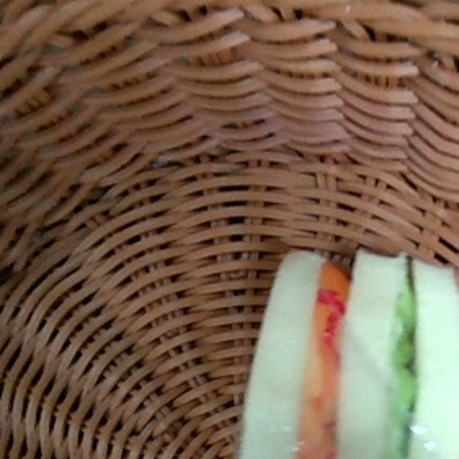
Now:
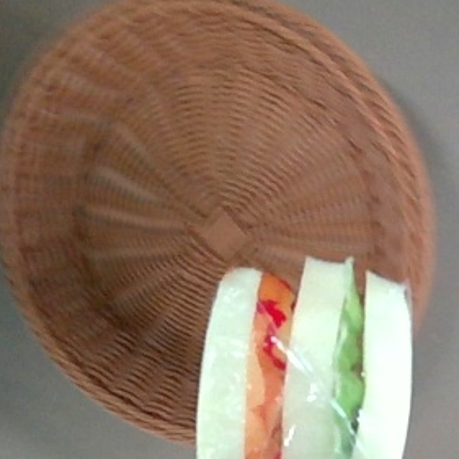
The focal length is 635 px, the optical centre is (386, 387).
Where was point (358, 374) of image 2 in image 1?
moved
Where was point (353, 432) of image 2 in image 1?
moved
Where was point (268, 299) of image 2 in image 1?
moved
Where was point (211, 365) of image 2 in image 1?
moved
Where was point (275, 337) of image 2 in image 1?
moved
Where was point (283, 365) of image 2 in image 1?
moved
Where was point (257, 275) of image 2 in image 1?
moved
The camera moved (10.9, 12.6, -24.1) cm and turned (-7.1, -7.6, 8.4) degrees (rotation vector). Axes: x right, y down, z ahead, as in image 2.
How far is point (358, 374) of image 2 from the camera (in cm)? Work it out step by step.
Same point in image 1: it moved, so can't triangulate
Depth ≈ 14.5 cm
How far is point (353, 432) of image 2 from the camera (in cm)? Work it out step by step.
Same point in image 1: it moved, so can't triangulate
Depth ≈ 13.8 cm
